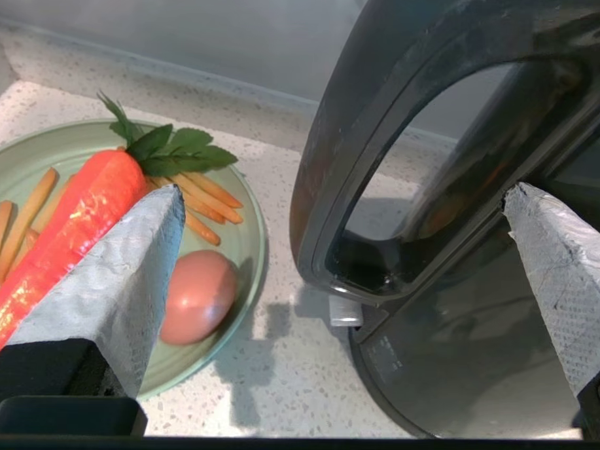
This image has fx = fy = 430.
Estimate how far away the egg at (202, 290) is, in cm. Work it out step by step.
Actual size ≈ 5.5 cm
Edges: (193, 343), (209, 250)
Size in pixels = √((209 − 193)² + (343 − 250)²) = 94 px
Depth = focal length × actual size ÷ size in pixels = 430 × 5.5 ÷ 94 = 25.2 cm
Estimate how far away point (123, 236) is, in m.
0.101
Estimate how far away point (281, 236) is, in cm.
31.7
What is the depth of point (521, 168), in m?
0.125
